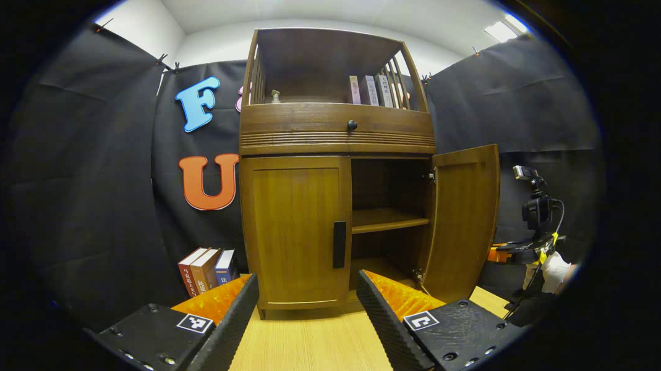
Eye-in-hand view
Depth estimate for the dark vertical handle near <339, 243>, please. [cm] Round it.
47 cm
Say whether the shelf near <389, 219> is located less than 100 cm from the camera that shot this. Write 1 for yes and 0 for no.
1
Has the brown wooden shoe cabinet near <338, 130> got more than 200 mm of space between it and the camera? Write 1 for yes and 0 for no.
1
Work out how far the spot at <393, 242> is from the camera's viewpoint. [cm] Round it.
78 cm
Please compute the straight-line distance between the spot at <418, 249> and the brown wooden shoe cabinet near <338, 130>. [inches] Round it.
20 in
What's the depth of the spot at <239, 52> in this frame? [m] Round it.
0.82 m
